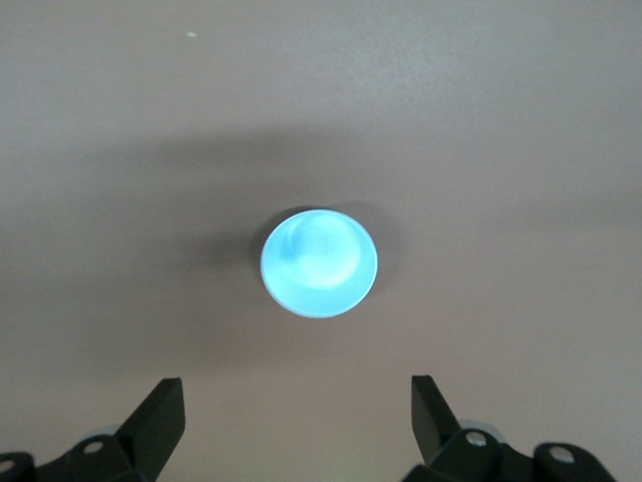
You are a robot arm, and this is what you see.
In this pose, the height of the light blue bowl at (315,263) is 0.034 m.
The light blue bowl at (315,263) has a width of 0.126 m.
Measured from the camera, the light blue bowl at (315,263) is 0.443 m away.
